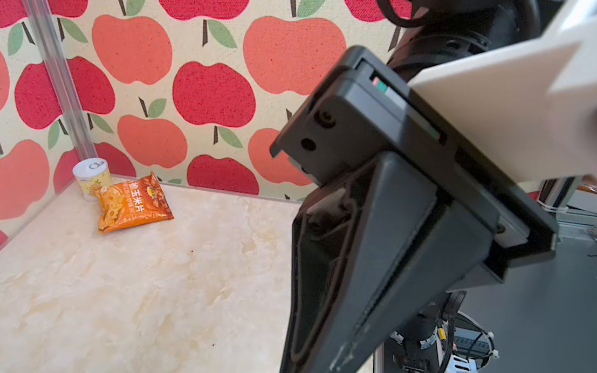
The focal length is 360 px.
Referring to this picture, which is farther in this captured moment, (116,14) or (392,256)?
(116,14)

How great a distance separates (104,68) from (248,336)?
0.629 m

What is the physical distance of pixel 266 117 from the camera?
2.501 ft

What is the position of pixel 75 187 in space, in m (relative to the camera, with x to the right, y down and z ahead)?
(-0.533, 0.002, 0.792)

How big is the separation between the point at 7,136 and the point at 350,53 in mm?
819

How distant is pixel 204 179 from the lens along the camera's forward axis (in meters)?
0.876

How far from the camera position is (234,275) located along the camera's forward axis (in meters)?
0.616

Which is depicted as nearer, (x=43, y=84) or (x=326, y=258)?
(x=326, y=258)

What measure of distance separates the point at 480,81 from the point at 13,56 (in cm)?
87.5

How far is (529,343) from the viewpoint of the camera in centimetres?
55.7

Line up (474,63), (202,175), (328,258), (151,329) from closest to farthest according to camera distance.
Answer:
(474,63), (328,258), (151,329), (202,175)

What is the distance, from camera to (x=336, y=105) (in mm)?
126

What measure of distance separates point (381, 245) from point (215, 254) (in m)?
0.569

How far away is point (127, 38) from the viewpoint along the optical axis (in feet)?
2.364

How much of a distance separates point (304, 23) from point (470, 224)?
59.9 centimetres

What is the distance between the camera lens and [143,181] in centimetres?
74.7

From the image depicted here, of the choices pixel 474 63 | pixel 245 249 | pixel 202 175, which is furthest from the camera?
pixel 202 175

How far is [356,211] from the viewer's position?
0.411 ft

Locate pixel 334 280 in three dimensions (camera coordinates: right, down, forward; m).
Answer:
(0.011, 0.029, 0.121)

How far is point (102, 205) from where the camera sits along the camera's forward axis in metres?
0.689

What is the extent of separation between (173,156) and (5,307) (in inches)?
18.00

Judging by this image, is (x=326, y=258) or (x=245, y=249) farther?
(x=245, y=249)

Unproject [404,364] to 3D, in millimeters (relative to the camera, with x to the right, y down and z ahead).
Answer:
(137, 224, 502)
